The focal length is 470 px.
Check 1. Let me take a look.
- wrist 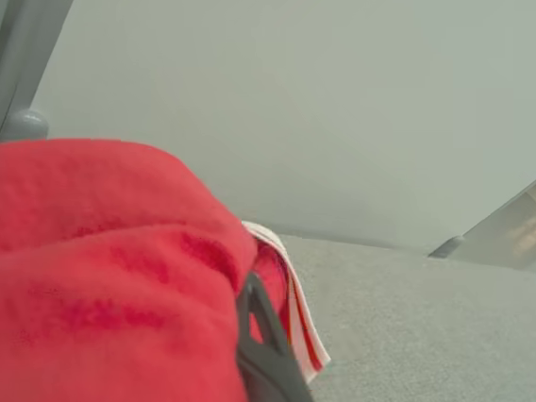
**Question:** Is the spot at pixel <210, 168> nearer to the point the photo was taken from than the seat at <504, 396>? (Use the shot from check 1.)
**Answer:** nope

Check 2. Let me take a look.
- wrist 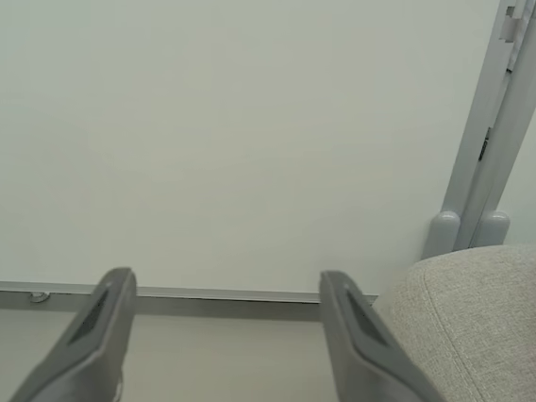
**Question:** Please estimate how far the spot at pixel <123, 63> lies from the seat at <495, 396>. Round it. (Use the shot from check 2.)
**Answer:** approx. 0.52 m

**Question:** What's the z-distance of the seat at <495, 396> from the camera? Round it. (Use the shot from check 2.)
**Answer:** approx. 0.29 m

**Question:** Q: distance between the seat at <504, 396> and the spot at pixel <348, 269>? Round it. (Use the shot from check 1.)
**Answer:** approx. 0.14 m

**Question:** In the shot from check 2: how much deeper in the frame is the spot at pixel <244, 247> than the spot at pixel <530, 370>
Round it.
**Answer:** approx. 0.42 m

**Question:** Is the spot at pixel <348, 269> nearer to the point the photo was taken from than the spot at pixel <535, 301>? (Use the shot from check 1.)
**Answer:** yep

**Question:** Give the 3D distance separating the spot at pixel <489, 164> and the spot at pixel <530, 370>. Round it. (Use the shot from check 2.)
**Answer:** approx. 0.42 m

